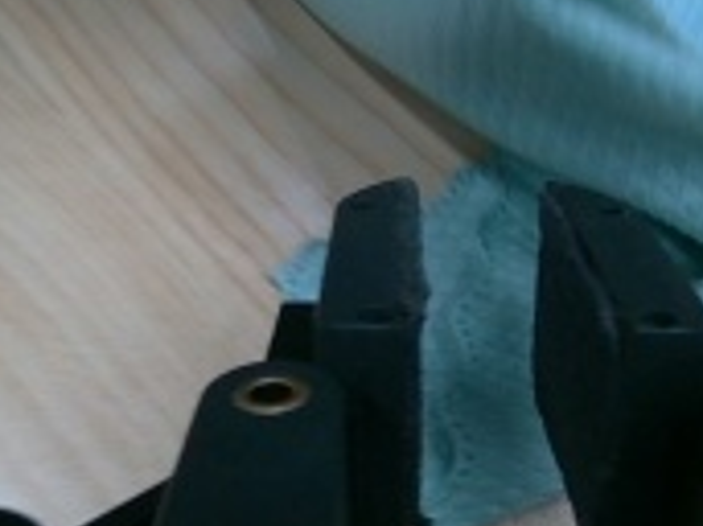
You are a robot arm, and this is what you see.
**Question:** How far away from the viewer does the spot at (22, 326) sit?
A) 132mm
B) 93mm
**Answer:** A)

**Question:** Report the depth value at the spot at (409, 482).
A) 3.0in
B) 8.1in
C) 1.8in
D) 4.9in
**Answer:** A)

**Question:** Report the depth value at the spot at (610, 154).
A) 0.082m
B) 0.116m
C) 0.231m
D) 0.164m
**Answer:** B)

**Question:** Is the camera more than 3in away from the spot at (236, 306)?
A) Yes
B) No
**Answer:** A)

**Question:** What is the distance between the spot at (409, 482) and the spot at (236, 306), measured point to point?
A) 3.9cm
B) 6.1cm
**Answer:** B)

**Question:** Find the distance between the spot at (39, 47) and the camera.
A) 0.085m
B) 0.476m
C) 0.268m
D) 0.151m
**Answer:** D)

